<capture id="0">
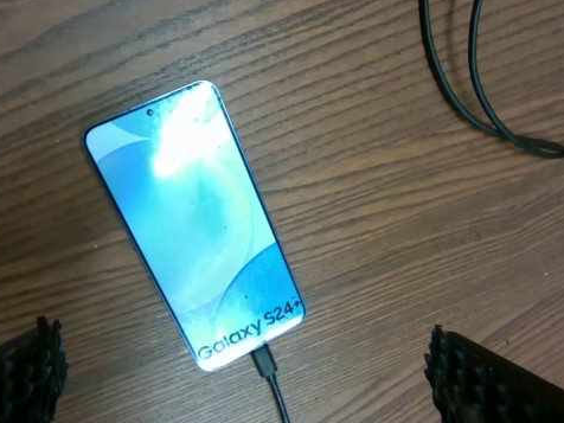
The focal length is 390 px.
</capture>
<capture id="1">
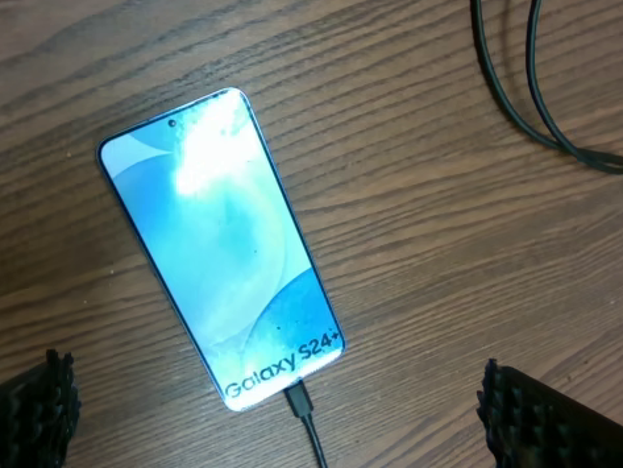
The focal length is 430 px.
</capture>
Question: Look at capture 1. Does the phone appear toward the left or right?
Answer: Left.

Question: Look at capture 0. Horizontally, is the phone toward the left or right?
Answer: Left.

